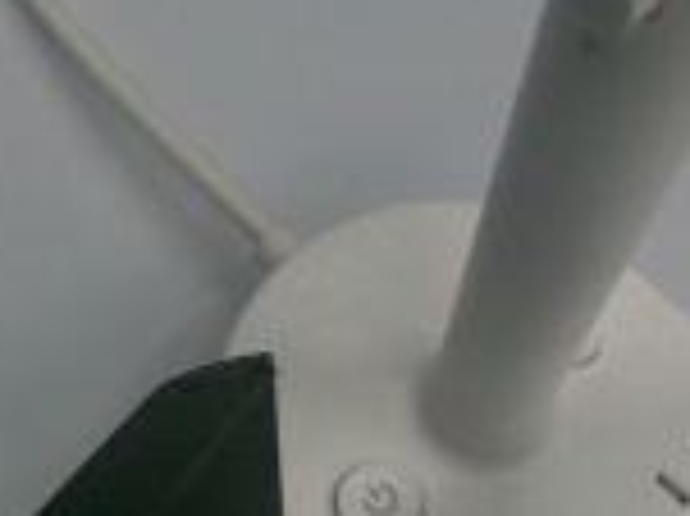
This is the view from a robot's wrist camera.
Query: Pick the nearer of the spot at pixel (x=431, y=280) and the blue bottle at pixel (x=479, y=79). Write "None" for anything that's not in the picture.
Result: None
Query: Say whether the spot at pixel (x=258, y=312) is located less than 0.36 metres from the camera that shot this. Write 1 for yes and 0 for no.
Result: 1
